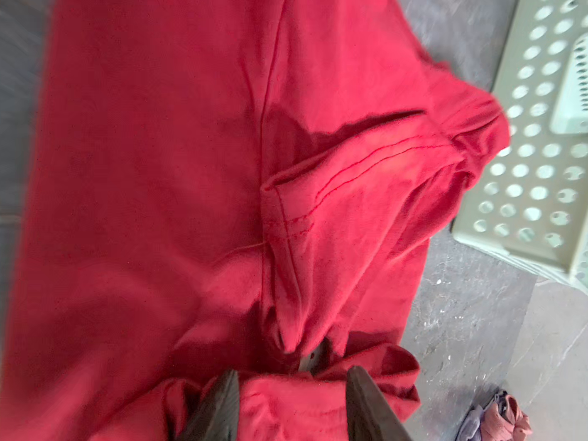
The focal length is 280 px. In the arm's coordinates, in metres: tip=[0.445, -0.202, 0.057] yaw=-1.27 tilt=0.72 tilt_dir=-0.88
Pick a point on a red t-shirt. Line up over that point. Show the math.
Red t-shirt: at (264, 148)
Spot straight below the gripper: (242, 343)
Offset right in the image ≈ 0.011 m
Offset up in the image ≈ 0.075 m
Image right, in the arm's axes = (cos(yaw), sin(yaw)) = (cos(-1.27), sin(-1.27)) = (0.296, -0.955)
Image up, in the arm's axes = (-sin(yaw), cos(yaw)) = (0.955, 0.296)
Move = offset right × image right + offset up × image up = 0.011 × (0.296, -0.955) + 0.075 × (0.955, 0.296) = (0.075, 0.012) m
Target = tip + move = (0.445, -0.202) + (0.075, 0.012) = (0.520, -0.190) m
Length of the move = √(0.075² + 0.012²) = 0.076 m
Lined up to begin with (within 0.02 m)? 0.076 ≥ 0.02, so no
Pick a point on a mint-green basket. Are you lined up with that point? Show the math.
Mint-green basket: at (577, 79)
Spot straight below the gripper: (242, 343)
Offset right in the image ≈ 0.233 m
Offset up in the image ≈ 0.123 m
Image right, in the arm's axes = (cos(yaw), sin(yaw)) = (cos(-1.27), sin(-1.27)) = (0.296, -0.955)
Image up, in the arm's axes = (-sin(yaw), cos(yaw)) = (0.955, 0.296)
Move = offset right × image right + offset up × image up = 0.233 × (0.296, -0.955) + 0.123 × (0.955, 0.296) = (0.186, -0.186) m
Target = tip + move = (0.445, -0.202) + (0.186, -0.186) = (0.631, -0.388) m
Length of the move = √(0.186² + (-0.186)²) = 0.263 m
Lined up (within 0.02 m)? 0.263 ≥ 0.02, so no
